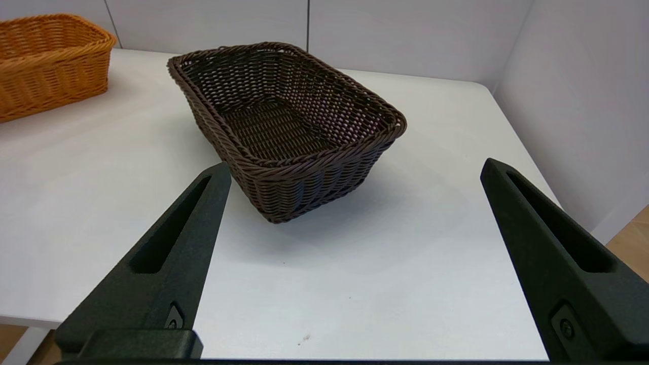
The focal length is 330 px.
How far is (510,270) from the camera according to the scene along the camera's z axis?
385 millimetres

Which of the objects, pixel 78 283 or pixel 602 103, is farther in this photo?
pixel 602 103

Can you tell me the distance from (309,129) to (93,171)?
336 millimetres

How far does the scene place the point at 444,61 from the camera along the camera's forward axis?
76.1 cm

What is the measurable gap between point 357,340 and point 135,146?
1.496 feet

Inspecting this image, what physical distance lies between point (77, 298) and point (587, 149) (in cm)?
67.2

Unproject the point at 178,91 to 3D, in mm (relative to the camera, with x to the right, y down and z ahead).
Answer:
(-305, -190, 681)

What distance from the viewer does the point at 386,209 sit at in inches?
17.78

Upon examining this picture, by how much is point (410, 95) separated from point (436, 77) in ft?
0.389

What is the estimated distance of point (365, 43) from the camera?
75.1cm

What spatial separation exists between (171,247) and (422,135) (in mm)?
568

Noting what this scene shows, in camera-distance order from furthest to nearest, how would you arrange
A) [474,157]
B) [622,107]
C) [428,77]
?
[428,77] > [474,157] > [622,107]

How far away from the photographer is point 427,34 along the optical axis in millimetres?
725

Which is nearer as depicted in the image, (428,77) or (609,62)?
(609,62)

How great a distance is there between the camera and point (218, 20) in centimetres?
74.2

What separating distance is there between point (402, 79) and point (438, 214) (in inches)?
17.46

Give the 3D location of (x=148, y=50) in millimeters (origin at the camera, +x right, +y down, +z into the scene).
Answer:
(-444, -331, 819)

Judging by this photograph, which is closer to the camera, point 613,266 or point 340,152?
point 613,266

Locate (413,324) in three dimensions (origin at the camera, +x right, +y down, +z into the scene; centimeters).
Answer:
(8.9, 14.4, 33.0)

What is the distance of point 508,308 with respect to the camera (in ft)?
1.144

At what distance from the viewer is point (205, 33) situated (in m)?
0.766

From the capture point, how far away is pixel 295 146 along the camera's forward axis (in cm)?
53.5

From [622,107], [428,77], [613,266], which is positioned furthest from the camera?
[428,77]
